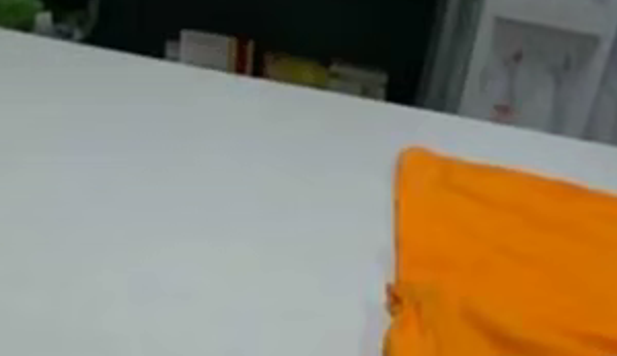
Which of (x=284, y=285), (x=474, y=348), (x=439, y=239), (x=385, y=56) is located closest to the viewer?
(x=474, y=348)

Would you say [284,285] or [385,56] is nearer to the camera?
[284,285]

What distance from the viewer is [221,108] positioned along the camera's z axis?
53.6 centimetres

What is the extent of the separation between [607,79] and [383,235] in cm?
163.9

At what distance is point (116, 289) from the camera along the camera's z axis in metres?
0.298

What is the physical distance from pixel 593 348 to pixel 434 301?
75mm

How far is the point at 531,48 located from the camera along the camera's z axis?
142.3 centimetres

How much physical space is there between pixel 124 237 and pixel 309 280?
0.302 ft

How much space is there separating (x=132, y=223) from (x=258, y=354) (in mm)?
119

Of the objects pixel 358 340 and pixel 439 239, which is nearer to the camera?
pixel 358 340

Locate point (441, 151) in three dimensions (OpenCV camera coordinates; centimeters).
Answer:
(10.4, -2.0, 52.2)

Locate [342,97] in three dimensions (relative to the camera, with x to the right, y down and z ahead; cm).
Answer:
(3.2, -6.9, 60.9)

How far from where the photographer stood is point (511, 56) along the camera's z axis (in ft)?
4.701

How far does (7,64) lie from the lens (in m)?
0.555

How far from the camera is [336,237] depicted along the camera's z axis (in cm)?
36.7

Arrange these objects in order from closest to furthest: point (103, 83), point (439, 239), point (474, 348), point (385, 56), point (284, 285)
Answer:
point (474, 348)
point (284, 285)
point (439, 239)
point (103, 83)
point (385, 56)

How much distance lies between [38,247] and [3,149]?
116 mm

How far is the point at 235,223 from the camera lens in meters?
0.367

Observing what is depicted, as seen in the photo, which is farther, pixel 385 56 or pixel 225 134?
pixel 385 56

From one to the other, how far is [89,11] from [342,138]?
145.3 centimetres

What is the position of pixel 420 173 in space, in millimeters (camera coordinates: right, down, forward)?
(77, -2, 456)

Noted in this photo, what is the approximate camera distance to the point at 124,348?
261 millimetres

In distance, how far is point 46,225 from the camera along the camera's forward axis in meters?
0.340
